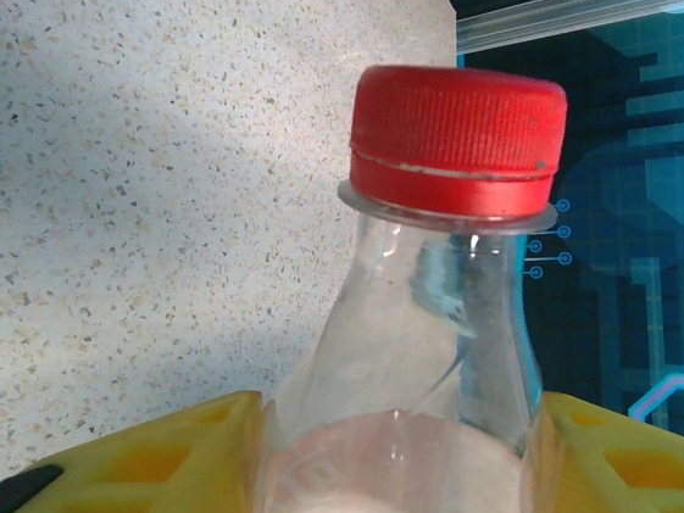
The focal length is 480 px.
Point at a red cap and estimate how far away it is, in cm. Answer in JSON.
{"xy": [465, 143], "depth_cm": 6.2}
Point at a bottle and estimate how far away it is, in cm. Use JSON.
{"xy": [402, 427], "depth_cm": 7.5}
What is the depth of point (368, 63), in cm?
41.6
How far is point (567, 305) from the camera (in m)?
0.640
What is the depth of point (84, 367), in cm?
18.2
